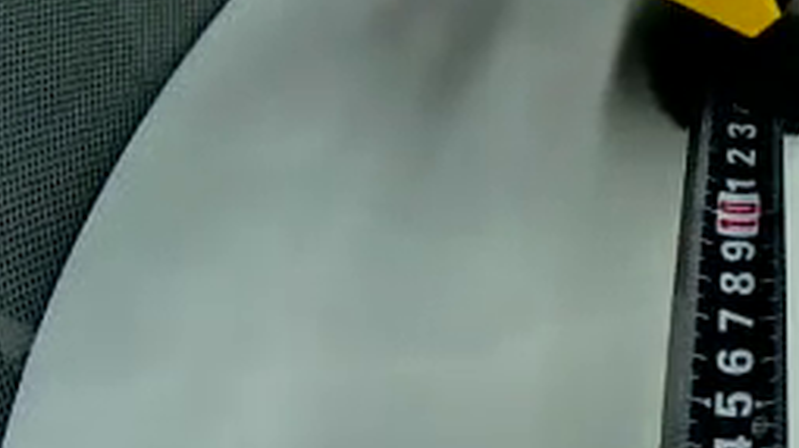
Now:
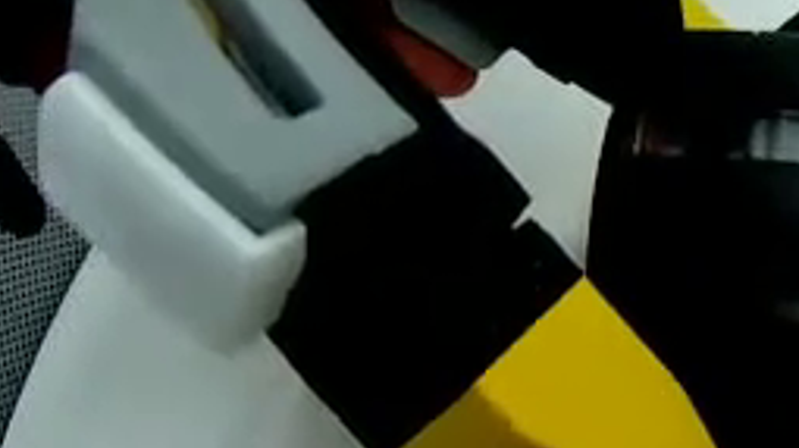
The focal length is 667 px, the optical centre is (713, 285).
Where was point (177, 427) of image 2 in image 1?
[306, 114]
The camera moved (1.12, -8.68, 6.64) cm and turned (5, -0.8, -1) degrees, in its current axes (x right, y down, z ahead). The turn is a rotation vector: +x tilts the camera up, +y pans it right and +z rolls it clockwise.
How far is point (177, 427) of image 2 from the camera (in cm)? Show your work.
Same point in image 1: (306, 114)
Lens distortion: too large to triangulate
Depth by eye ≈ 14.2 cm
